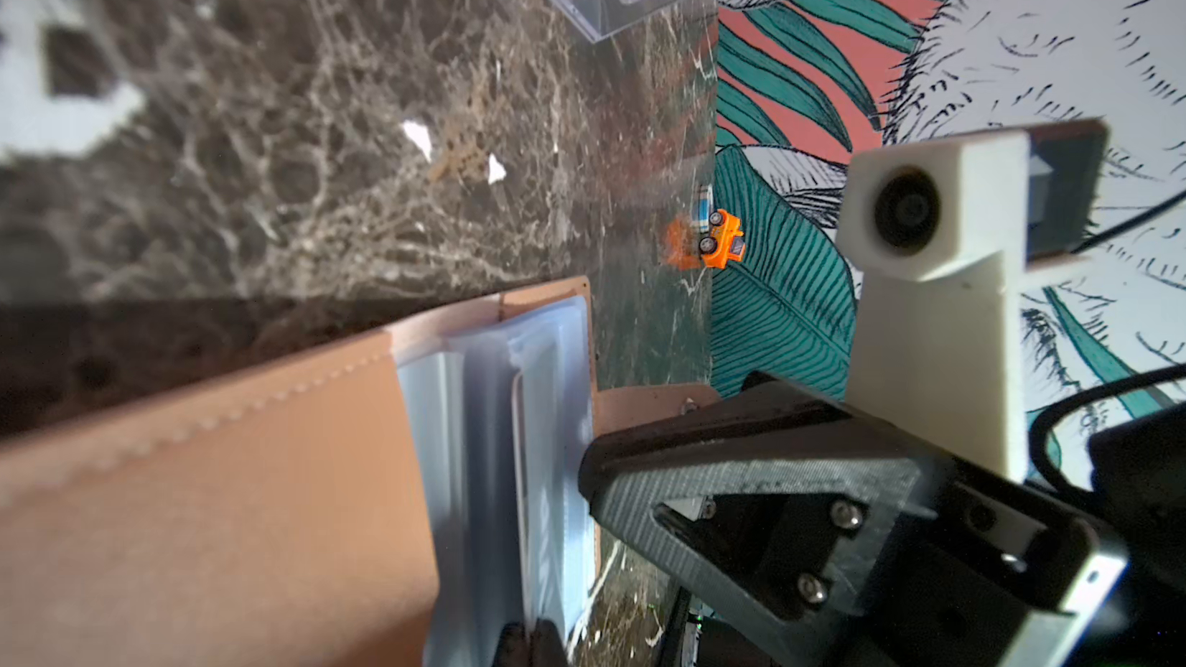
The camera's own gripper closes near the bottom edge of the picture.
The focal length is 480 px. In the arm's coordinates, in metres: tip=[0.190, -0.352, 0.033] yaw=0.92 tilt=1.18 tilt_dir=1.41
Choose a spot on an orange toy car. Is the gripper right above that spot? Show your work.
Orange toy car: pixel (720, 246)
Where the gripper would land: (469, 629)
Gap right in the image ≈ 0.369 m
Gap up in the image ≈ 0.145 m
Image right, in the arm's axes = (cos(yaw), sin(yaw)) = (cos(0.92), sin(0.92)) = (0.606, 0.796)
Image up, in the arm's axes = (-sin(yaw), cos(yaw)) = (-0.796, 0.606)
Move = gap right · image right + gap up · image up = 0.369 · (0.606, 0.796) + 0.145 · (-0.796, 0.606) = (0.108, 0.382) m
Goal = tip + move = (0.190, -0.352) + (0.108, 0.382) = (0.298, 0.030) m
Length of the move = √(0.108² + 0.382²) = 0.397 m
Lined up (within 0.02 m)? 0.397 ≥ 0.02, so no
